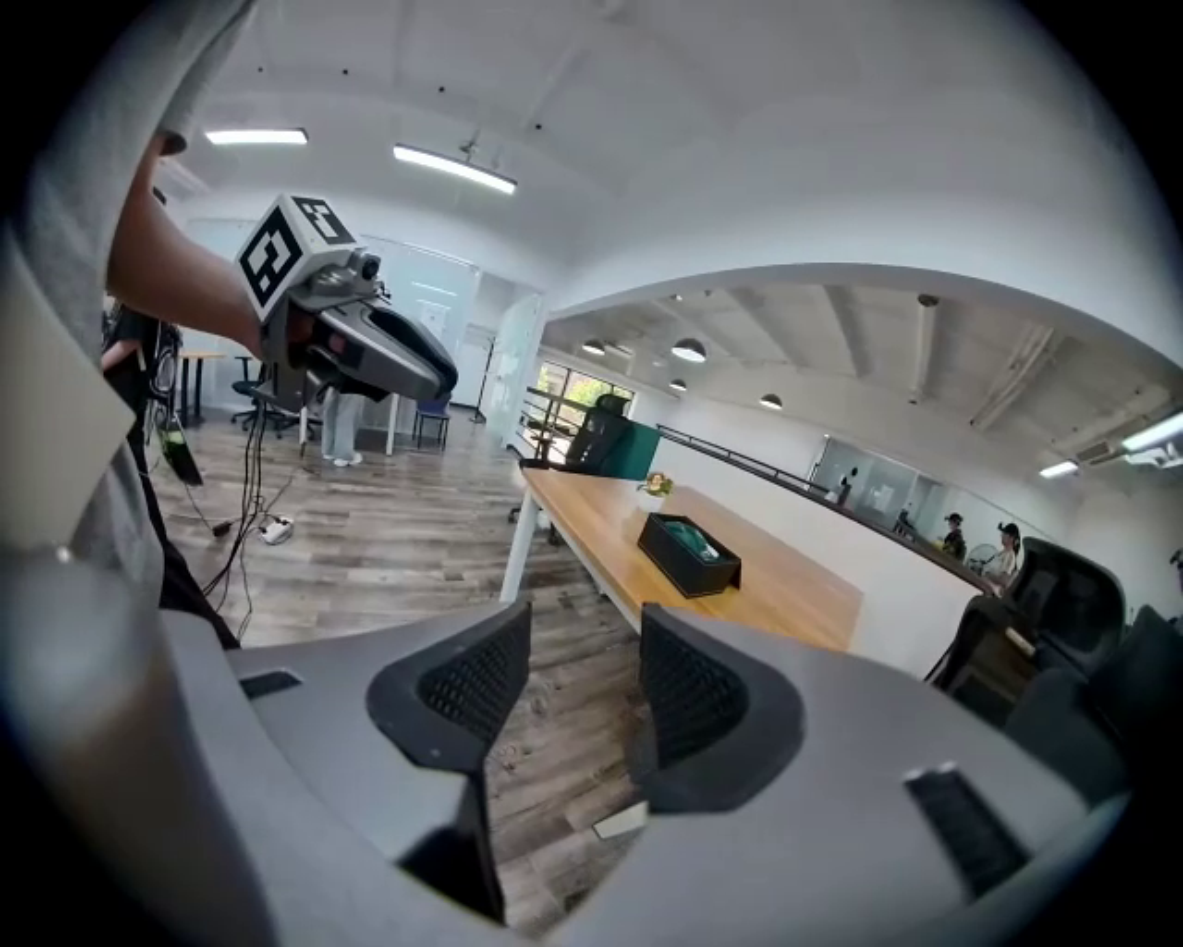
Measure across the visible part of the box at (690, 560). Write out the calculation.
True size: about 23.4 cm
Edges: (645, 523), (724, 587)
Size in the image = sqrt((724 - 645)^2 + (587 - 523)^2) = 102 px
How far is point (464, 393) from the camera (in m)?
5.415
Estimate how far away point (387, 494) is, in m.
1.865
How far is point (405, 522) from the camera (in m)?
1.646
